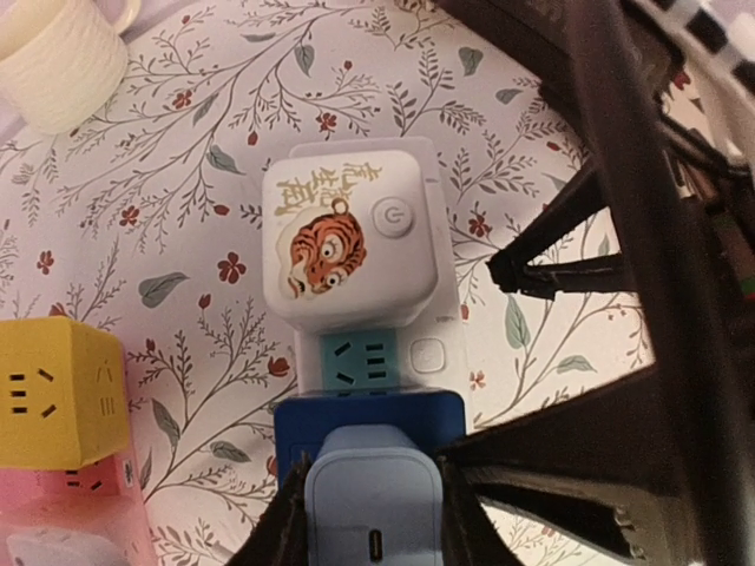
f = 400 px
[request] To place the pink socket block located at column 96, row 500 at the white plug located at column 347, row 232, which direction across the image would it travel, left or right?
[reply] right
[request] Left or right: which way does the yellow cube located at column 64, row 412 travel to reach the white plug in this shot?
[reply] right
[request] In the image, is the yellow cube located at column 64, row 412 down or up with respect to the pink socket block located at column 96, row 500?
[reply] up
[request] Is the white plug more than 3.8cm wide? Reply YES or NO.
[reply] YES.
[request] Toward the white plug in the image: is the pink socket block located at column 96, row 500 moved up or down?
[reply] up
